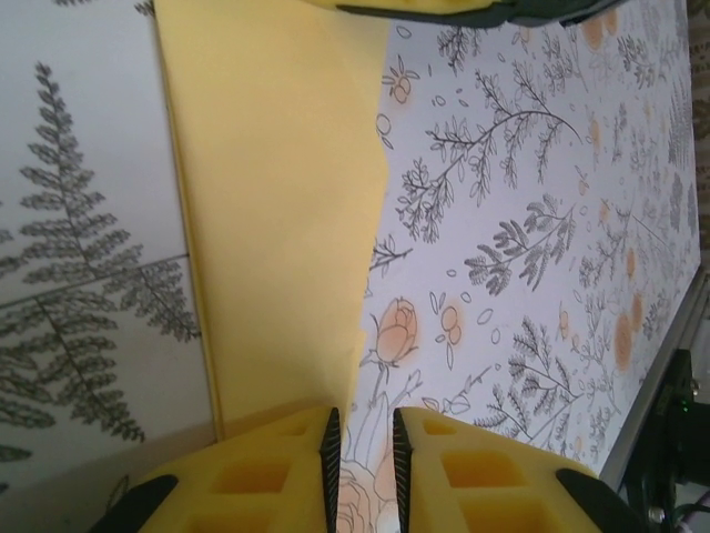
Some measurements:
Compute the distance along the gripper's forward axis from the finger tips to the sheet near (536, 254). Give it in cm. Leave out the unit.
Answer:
10.3
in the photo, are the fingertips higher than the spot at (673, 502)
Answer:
yes
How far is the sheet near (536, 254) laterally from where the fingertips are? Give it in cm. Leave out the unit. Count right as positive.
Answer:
7.6
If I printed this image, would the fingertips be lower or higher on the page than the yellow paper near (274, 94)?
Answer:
lower
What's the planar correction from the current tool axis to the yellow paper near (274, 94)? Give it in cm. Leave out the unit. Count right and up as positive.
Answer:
-2.0, 6.5
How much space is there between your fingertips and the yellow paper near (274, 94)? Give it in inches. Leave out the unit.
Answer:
2.9
